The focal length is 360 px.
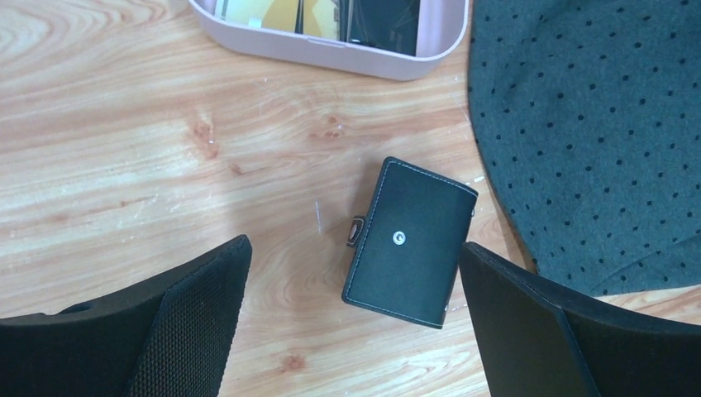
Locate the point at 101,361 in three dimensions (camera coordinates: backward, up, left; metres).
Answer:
(-0.064, -0.029, 0.046)

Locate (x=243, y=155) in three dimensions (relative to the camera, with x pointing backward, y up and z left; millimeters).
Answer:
(-254, 33, 81)

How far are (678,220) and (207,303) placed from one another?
35.5 centimetres

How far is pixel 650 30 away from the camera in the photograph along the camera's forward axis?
26.2 centimetres

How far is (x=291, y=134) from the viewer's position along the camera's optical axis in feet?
0.857

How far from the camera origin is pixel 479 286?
0.126m

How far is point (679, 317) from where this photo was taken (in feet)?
1.032

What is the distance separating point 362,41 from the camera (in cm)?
25.9

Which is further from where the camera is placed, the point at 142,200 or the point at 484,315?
the point at 142,200

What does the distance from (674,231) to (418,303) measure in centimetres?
22.8

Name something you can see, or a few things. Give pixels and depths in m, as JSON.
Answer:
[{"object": "wooden table", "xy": [124, 165], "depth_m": 0.238}, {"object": "card holder", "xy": [411, 231], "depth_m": 0.247}, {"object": "dotted grey cloth", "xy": [595, 124], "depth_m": 0.271}]

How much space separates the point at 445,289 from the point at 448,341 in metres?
0.052

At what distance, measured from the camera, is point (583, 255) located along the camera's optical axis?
0.292 metres

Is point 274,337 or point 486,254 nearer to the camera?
point 486,254

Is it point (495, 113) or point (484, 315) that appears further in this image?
point (495, 113)

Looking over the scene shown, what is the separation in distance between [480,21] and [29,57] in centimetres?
32.7

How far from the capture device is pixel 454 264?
25.4cm

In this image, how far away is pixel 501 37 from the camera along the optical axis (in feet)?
0.935
